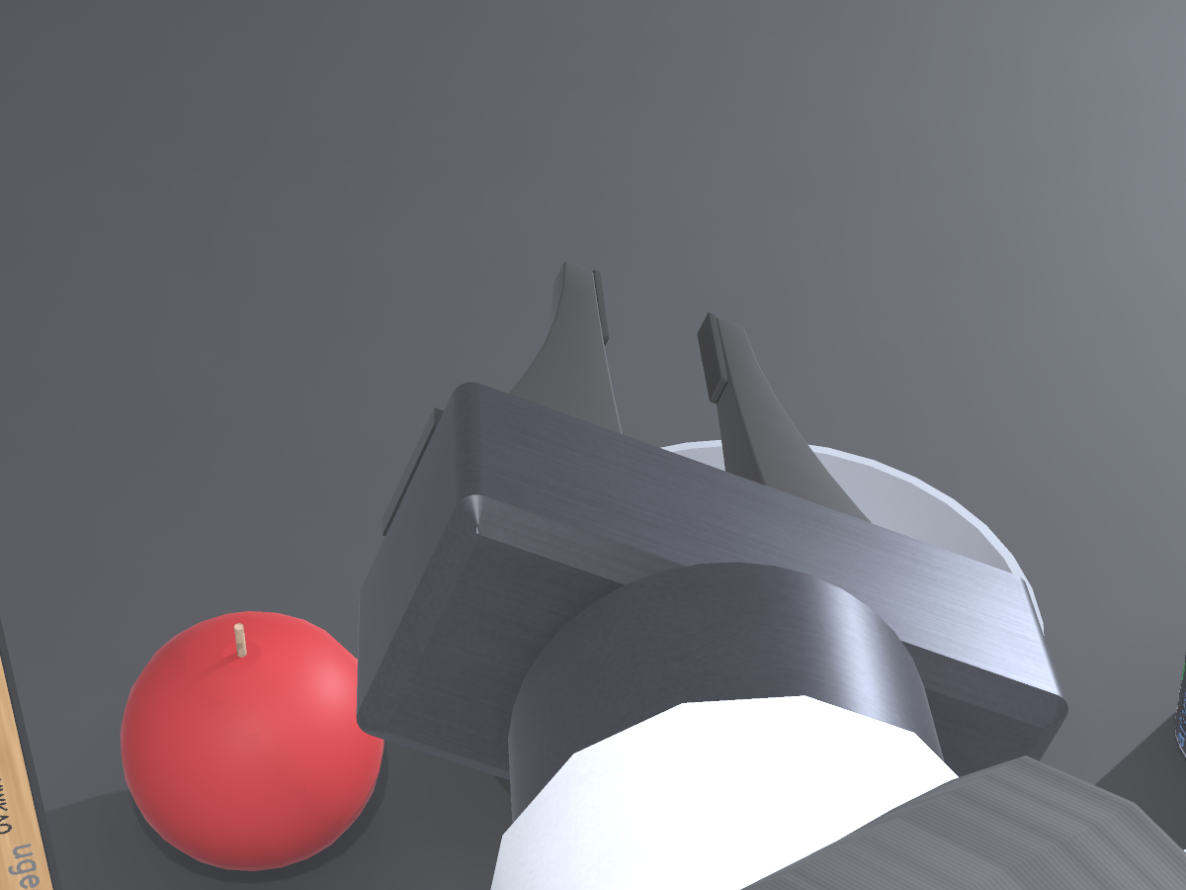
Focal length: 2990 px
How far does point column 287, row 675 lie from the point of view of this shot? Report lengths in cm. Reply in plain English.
About 79.7 centimetres from the camera.
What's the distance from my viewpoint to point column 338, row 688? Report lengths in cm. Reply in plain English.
80.3 centimetres.
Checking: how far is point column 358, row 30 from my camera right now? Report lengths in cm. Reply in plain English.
Approximately 115.6 centimetres.
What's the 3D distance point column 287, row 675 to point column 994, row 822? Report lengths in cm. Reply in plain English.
Straight line: 47.7 centimetres.
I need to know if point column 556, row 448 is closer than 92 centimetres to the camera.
yes
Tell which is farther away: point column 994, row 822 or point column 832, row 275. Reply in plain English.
It's point column 832, row 275.
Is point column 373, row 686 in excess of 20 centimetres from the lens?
yes
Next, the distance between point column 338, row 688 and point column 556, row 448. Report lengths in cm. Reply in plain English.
Roughly 37.5 centimetres.
